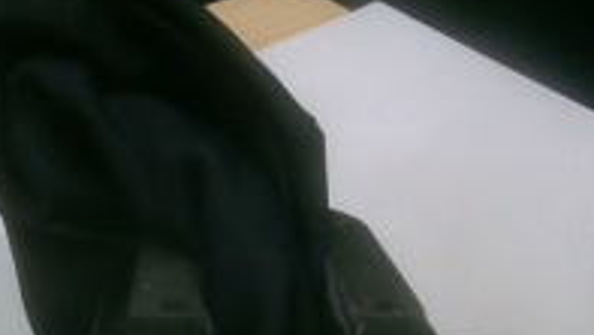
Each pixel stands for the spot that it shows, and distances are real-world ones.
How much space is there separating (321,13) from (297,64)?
142 mm

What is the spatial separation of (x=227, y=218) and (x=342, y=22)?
1.652 ft

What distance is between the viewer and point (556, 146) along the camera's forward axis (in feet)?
1.67

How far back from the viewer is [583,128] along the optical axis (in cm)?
53.7

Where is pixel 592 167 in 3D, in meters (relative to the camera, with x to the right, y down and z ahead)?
(0.203, 0.002, 0.498)

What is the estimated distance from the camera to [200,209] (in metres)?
0.10

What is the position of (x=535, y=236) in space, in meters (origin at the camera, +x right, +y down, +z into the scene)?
(0.141, 0.043, 0.421)

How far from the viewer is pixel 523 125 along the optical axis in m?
0.52

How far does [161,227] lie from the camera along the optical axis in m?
0.10

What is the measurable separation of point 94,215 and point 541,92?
20.26 inches

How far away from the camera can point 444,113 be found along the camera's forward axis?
0.51 m

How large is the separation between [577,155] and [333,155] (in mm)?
187

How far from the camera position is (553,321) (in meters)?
0.37

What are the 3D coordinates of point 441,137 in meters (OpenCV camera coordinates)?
(0.098, -0.020, 0.484)

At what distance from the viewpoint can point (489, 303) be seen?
1.205 ft

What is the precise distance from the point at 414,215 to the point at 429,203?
0.02m

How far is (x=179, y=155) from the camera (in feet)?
0.36

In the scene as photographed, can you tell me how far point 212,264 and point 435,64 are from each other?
1.620 ft
